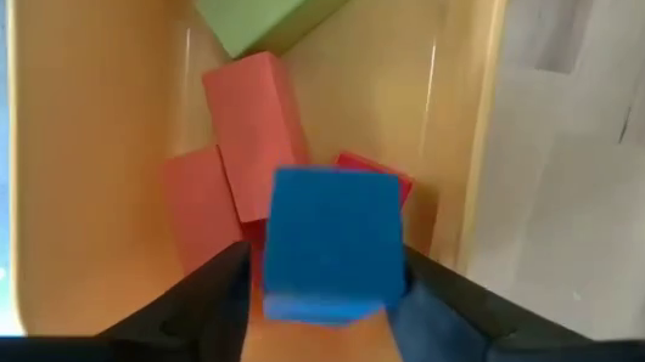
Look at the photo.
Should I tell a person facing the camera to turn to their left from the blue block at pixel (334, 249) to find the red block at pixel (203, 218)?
no
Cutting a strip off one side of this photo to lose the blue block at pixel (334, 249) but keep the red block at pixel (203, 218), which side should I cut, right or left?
right
